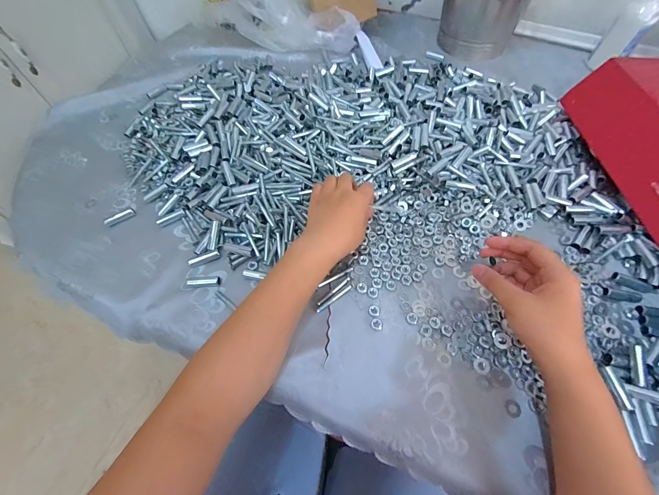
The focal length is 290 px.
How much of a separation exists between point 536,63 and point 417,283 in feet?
1.921

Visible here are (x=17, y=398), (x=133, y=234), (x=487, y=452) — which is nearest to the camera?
(x=487, y=452)

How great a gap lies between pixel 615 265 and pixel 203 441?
516 millimetres

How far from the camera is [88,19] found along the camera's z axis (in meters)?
1.028

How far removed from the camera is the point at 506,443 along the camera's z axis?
28.6 cm

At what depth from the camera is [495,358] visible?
32.2cm

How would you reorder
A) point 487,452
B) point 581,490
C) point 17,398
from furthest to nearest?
point 17,398 > point 487,452 > point 581,490

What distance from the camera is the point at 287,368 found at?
0.317 meters

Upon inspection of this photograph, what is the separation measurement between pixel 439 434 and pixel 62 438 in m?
1.335

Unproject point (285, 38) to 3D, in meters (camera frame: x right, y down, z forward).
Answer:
(-0.097, -0.457, 0.644)

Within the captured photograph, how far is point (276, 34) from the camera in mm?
646

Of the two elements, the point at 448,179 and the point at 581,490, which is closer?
the point at 581,490

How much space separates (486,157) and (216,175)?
0.407m

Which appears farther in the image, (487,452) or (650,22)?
(650,22)

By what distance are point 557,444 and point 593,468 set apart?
0.026 metres

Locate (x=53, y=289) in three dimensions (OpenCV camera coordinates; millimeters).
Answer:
(-350, 53, 373)

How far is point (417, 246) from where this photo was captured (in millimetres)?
392

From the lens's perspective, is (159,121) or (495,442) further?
(159,121)

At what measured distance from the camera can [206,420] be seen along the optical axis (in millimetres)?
265

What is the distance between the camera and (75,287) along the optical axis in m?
0.375

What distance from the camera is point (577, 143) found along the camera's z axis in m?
0.477

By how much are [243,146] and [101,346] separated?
1.092 m

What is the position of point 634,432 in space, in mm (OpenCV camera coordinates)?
(292, 177, 282)
